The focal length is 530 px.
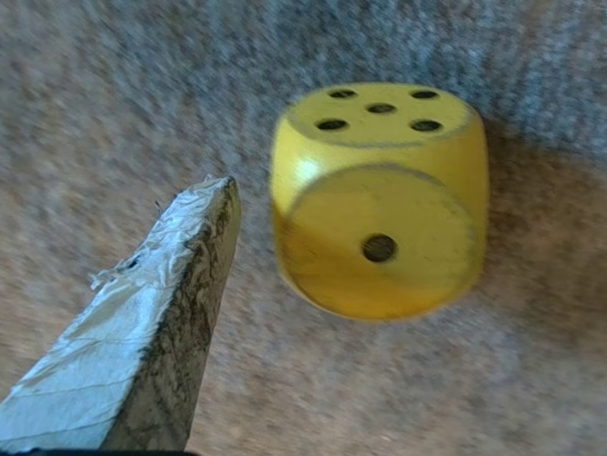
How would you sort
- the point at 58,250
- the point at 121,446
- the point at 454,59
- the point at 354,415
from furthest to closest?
the point at 354,415, the point at 58,250, the point at 454,59, the point at 121,446

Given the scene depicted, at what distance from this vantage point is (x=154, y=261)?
10.3cm

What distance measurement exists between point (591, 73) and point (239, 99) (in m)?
0.104

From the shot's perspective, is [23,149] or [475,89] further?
[23,149]

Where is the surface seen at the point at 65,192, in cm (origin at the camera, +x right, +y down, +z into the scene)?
(-7.9, -1.2, 19.3)

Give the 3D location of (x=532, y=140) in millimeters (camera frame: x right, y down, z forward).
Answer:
(70, -27, 151)

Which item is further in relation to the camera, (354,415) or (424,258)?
(354,415)

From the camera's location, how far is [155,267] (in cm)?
10.1

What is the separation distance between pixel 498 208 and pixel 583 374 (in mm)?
86

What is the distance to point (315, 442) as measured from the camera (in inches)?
9.46

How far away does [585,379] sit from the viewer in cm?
19.5

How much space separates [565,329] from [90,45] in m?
0.185

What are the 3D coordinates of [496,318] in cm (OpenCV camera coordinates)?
(7.2, 3.4, 18.7)

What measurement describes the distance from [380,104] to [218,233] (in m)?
0.049

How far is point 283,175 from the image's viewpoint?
0.382ft

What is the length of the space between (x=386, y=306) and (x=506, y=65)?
0.252 ft

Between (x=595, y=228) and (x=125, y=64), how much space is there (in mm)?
156

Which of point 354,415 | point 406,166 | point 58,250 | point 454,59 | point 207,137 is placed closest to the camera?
point 406,166

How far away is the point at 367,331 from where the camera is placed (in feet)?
0.660

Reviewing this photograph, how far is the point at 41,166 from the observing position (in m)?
0.190

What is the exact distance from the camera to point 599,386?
0.195 meters

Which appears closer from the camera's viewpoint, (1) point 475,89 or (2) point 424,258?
(2) point 424,258

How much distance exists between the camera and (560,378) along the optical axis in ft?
0.645
